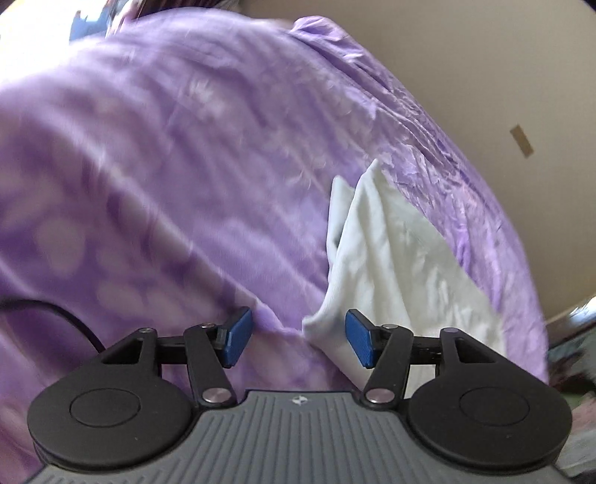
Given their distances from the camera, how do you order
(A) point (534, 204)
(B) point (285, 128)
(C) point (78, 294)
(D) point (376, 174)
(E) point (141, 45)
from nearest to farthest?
(C) point (78, 294)
(E) point (141, 45)
(B) point (285, 128)
(D) point (376, 174)
(A) point (534, 204)

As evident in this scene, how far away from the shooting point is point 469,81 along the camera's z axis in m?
1.292

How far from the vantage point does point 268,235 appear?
0.211 meters

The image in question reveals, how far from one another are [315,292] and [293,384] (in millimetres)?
81

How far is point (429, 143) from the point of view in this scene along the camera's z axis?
0.706 metres

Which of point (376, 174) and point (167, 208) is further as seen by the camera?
point (376, 174)

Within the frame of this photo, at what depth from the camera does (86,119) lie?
115mm

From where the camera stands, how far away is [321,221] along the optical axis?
0.887 feet

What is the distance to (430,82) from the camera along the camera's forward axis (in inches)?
55.08

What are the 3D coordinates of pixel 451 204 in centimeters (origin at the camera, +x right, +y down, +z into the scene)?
(35.2, -10.2, 56.5)

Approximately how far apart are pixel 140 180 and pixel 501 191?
2.274 m

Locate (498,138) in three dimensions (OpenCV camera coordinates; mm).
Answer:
(1387, -768, 1450)

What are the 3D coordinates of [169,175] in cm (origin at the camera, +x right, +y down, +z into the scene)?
(-8.2, -4.7, 15.9)

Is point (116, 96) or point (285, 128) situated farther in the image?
point (285, 128)

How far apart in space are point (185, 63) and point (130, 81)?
0.077 metres

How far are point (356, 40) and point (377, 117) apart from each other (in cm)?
141.5

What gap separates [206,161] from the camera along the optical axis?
18.9 centimetres

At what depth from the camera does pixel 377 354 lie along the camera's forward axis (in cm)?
9.7

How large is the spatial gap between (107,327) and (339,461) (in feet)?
0.376

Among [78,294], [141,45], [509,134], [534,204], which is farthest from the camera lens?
[534,204]

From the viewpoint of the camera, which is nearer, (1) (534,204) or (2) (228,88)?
(2) (228,88)

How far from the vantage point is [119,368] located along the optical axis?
0.062 m

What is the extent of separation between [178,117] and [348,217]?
18.6 centimetres
